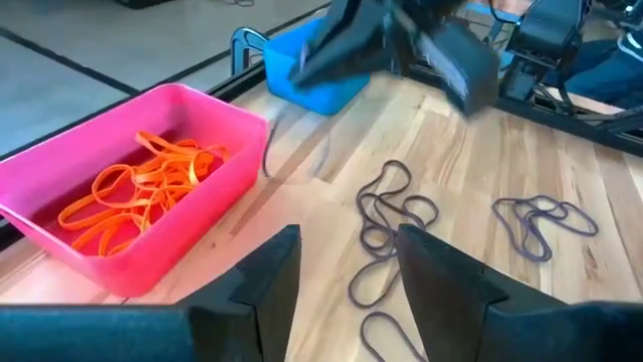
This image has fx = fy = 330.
> Would the gripper fingertips undershoot the blue basket near (325,100) given a forward move of 0.79 m? Reply YES or NO.
NO
> Please indicate whether the pink basket near (47,175) is to the left or right of the robot's gripper in the image.
left
> Considering only vertical motion in the image, which direction moves the gripper away from the blue basket near (325,100)?
down
> In this wrist-camera image, is the pink basket near (47,175) closer to the camera than the blue basket near (325,100) or farther from it?
closer
> The direction from the blue basket near (325,100) to the pink basket near (47,175) in the image: down or up?
down
> Horizontally, relative to the blue basket near (325,100), is the pink basket near (47,175) left or right in the picture?
left
